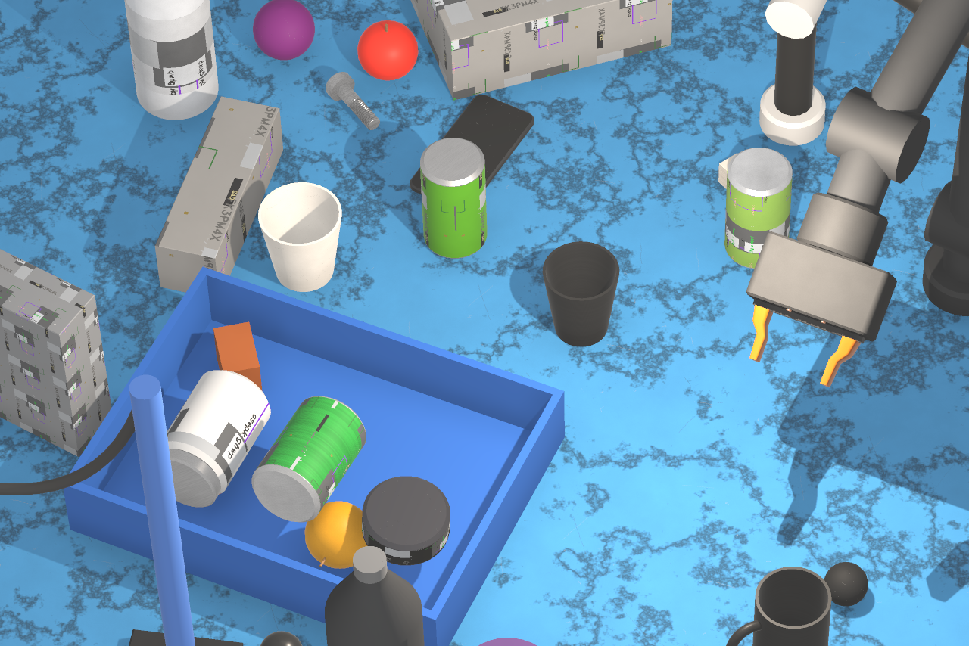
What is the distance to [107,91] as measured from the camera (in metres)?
4.450

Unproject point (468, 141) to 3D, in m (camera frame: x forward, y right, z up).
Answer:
(4.231, -0.016, 0.185)

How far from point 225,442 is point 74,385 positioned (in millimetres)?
159

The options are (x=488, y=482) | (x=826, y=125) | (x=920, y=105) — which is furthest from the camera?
(x=826, y=125)

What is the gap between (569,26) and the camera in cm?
439.9

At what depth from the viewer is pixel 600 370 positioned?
4195 millimetres

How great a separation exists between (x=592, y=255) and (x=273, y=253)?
1.068 feet

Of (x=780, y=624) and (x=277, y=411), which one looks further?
(x=277, y=411)

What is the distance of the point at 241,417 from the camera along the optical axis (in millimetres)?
4079

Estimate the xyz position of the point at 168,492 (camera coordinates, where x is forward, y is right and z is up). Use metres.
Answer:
(3.745, -0.285, -0.153)

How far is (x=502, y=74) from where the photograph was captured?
442.3 centimetres

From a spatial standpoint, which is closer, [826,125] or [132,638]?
[132,638]

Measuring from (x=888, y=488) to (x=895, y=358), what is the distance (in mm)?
165

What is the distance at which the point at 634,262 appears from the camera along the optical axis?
428.4 centimetres

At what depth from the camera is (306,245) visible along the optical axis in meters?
4.192

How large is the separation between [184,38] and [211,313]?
30.4 centimetres

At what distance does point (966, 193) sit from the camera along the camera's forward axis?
4115mm
